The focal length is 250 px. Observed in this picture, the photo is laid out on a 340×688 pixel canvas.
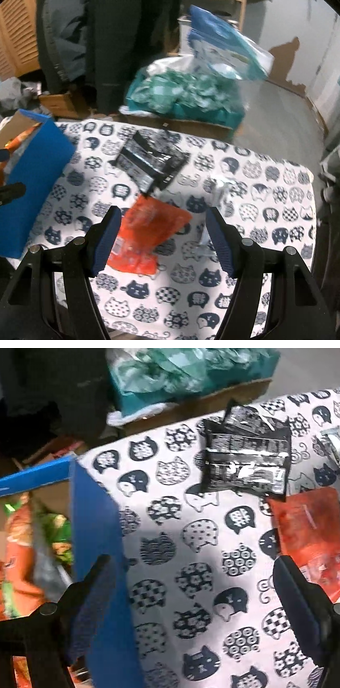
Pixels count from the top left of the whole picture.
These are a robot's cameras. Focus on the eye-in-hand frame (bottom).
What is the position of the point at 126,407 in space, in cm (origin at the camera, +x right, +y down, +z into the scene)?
(-7.8, -18.7, 39.7)

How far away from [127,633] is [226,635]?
102 millimetres

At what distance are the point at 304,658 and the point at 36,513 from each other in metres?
0.308

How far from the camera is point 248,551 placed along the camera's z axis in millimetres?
277

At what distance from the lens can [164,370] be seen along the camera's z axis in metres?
0.343

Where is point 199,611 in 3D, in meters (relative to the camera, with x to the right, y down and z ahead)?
(0.030, 0.099, 0.251)

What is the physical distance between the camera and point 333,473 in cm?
30.2

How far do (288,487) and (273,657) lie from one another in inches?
8.34

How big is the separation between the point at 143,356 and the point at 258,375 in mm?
241

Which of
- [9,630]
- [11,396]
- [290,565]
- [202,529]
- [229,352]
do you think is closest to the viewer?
[9,630]

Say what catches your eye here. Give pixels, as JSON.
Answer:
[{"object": "box", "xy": [101, 550]}]

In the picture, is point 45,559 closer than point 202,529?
Yes

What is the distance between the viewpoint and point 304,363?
88.2 centimetres

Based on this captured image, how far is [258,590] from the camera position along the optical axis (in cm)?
26.0

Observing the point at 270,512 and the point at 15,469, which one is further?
the point at 15,469

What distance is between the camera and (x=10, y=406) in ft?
1.391

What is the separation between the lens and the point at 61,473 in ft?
0.640

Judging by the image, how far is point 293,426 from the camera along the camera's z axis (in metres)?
0.321
